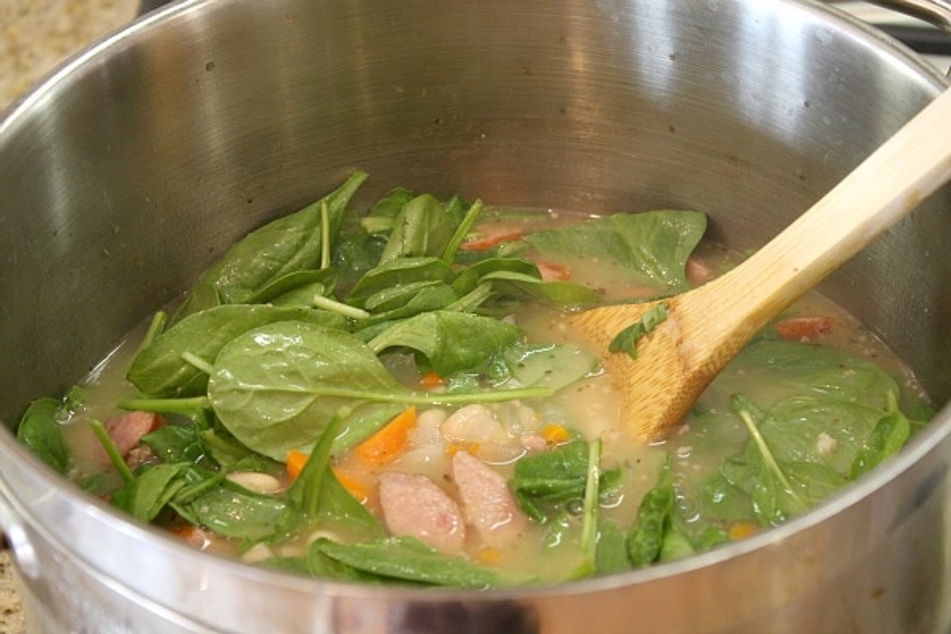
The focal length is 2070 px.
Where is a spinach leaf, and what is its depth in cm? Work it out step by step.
Location: (309, 385)
Edge pixels: (208, 385), (550, 392)
Span in pixels = √((550 − 208)² + (392 − 385)²) = 342 px
Physical span ≈ 9.3 cm
Depth = focal length × physical span ÷ span in pixels = 2070 × 9.3 ÷ 342 = 56.3 cm
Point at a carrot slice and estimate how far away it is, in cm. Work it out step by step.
Location: (387, 439)
Edge pixels: (363, 460), (414, 414)
Span in pixels = √((414 − 363)² + (460 − 414)²) = 69 px
Physical span ≈ 1.9 cm
Depth = focal length × physical span ÷ span in pixels = 2070 × 1.9 ÷ 69 = 57.0 cm
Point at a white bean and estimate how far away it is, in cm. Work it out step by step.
Location: (474, 427)
Edge pixels: (443, 423), (504, 430)
Span in pixels = √((504 − 443)² + (430 − 423)²) = 61 px
Physical span ≈ 1.7 cm
Depth = focal length × physical span ÷ span in pixels = 2070 × 1.7 ÷ 61 = 57.7 cm
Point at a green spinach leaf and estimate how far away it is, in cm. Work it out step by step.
Location: (417, 563)
Edge pixels: (311, 546), (528, 582)
Span in pixels = √((528 − 311)² + (582 − 546)²) = 220 px
Physical span ≈ 5.2 cm
Depth = focal length × physical span ÷ span in pixels = 2070 × 5.2 ÷ 220 = 48.9 cm
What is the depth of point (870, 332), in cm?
62.0
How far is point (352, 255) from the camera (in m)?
0.644
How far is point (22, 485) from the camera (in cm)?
45.1
